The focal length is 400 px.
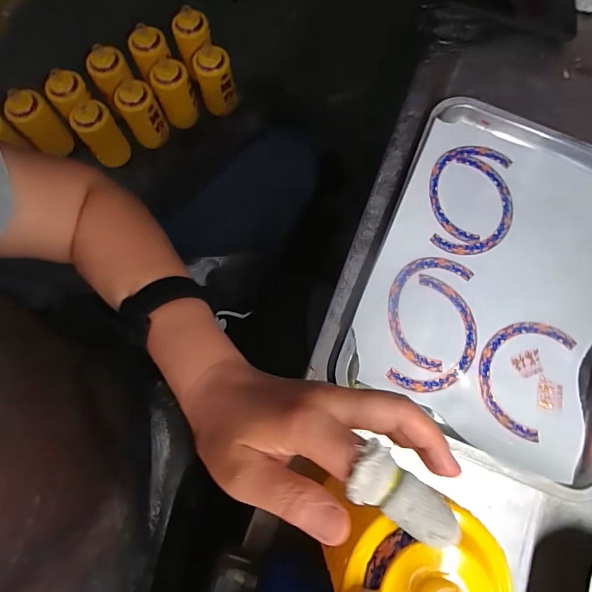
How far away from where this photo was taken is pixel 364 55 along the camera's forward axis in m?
1.834

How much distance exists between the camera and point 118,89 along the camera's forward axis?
101.8 centimetres

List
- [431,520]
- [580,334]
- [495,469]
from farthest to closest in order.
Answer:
[580,334], [495,469], [431,520]

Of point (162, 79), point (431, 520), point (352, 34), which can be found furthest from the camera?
point (352, 34)

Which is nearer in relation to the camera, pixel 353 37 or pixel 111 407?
pixel 111 407

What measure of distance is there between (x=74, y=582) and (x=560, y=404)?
0.414 meters

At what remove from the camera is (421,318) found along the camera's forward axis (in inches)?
15.32

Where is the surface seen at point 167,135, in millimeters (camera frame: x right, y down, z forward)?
(-363, -451, 1159)

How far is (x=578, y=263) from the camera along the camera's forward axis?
41.0 cm

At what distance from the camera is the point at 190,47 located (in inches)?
44.05

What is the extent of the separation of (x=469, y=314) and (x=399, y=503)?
25.5cm

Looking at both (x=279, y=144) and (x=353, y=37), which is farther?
(x=353, y=37)

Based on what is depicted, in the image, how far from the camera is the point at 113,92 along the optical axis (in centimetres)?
102.4

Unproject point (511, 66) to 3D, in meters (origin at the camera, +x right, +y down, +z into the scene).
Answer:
(0.259, -0.276, 0.484)

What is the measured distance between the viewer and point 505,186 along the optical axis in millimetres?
439

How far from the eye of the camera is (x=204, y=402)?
0.246m

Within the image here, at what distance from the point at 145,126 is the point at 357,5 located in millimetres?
1103

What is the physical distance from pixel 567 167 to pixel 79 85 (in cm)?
108.4

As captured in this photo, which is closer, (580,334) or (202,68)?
(580,334)

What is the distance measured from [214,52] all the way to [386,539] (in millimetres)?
1188

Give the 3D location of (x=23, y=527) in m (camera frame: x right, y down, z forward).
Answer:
(-0.124, 0.106, 0.185)

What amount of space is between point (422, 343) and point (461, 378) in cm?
4.9

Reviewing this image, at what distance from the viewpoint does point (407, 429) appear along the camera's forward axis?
0.727ft
